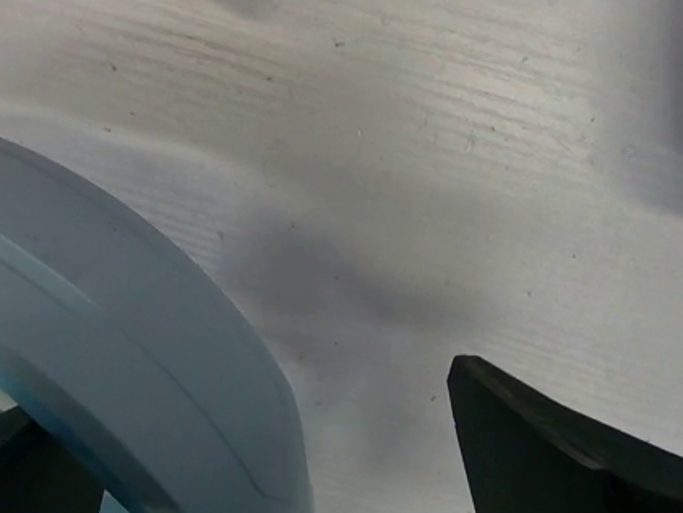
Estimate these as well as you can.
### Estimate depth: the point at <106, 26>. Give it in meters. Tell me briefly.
The point at <106, 26> sits 0.172 meters from the camera.

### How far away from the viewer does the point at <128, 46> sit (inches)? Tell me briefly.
The point at <128, 46> sits 6.8 inches from the camera.

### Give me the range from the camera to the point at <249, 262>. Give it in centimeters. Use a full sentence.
The distance from the camera to the point at <249, 262> is 18.7 centimeters.

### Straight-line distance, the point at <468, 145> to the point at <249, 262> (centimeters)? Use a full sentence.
The vector from the point at <468, 145> to the point at <249, 262> has a length of 7.0 centimeters.

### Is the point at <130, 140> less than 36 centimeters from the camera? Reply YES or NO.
YES

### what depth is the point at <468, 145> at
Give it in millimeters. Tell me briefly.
The depth of the point at <468, 145> is 178 millimeters.

